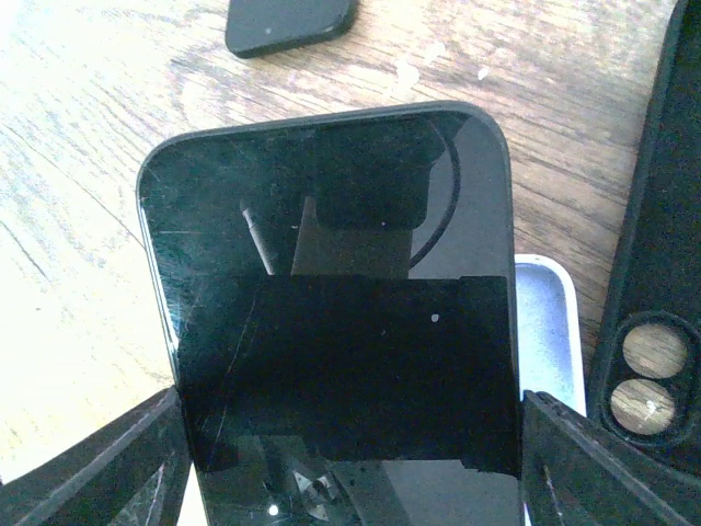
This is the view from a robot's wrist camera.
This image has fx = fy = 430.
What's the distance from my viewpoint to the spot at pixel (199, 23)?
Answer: 246 millimetres
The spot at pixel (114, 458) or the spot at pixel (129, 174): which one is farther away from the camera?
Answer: The spot at pixel (129, 174)
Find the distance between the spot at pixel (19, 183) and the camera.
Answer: 309 millimetres
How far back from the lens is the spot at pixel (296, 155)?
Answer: 81 millimetres
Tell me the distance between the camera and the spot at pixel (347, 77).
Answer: 196 millimetres
